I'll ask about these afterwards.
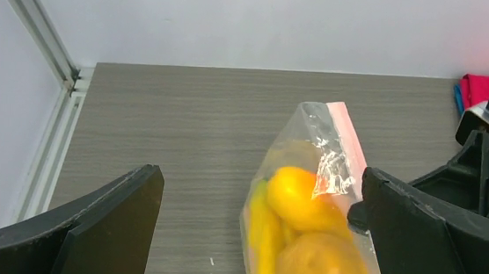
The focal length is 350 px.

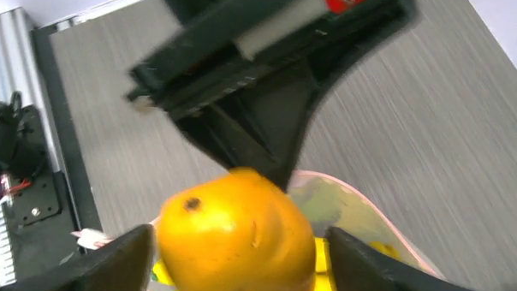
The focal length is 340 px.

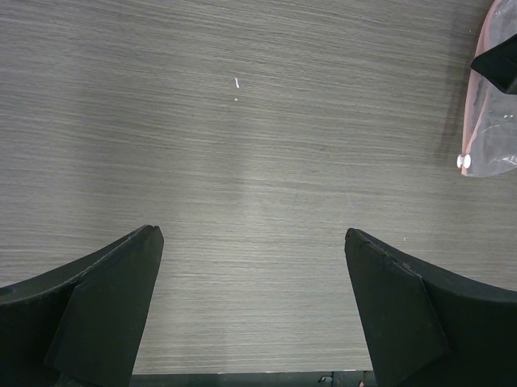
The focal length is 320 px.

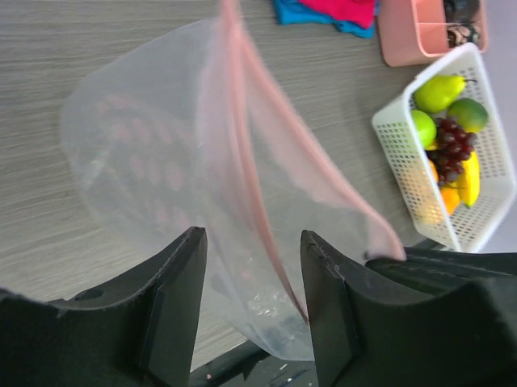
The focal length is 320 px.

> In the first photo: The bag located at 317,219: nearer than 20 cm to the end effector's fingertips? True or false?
True
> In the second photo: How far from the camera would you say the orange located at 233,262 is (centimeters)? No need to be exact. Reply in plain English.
The range from the camera to the orange located at 233,262 is 13 cm.
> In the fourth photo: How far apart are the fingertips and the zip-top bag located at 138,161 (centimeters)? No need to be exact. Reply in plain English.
Distance from the fingertips to the zip-top bag located at 138,161: 29 cm.
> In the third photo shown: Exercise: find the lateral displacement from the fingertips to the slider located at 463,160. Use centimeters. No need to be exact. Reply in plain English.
The left/right gap between the gripper fingers and the slider located at 463,160 measures 23 cm right.
